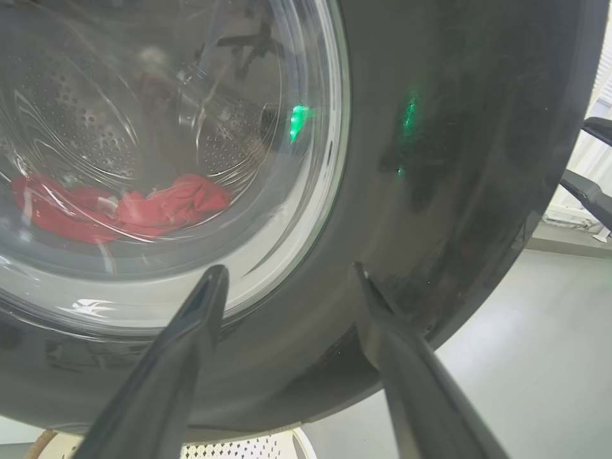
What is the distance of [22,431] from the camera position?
33.5 centimetres

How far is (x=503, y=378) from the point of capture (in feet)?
2.504

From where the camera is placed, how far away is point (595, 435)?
0.687 meters

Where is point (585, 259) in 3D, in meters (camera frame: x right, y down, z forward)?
(1.461, 0.159, 1.657)

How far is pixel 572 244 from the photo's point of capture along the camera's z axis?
1652mm

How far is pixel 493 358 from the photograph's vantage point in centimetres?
81.5

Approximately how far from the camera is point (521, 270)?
1319mm

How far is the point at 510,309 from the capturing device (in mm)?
1046

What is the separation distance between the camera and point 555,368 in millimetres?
851

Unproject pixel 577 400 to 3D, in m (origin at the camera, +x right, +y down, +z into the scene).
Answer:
(0.665, 0.419, 0.769)

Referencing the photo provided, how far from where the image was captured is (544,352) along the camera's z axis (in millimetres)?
897

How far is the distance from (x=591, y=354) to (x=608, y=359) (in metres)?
0.062

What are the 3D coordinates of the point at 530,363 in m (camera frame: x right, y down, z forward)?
(0.594, 0.355, 0.845)
